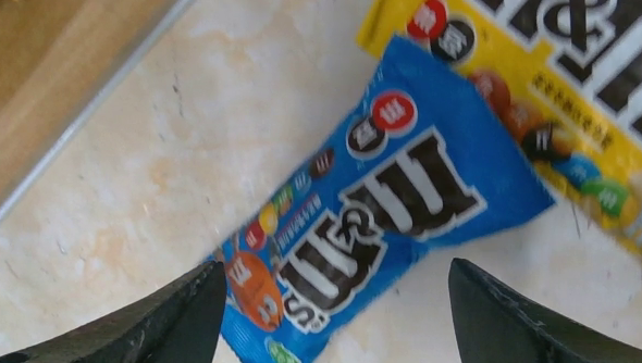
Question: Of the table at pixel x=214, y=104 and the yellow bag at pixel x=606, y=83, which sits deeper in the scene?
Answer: the table

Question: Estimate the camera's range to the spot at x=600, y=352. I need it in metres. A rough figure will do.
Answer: 0.07 metres

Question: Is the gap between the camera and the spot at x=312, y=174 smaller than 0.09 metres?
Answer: no

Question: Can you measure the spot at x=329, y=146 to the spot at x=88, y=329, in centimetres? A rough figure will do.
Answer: 8 centimetres

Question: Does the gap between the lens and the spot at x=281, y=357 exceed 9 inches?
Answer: no

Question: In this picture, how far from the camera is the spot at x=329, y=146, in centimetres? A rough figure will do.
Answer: 15 centimetres

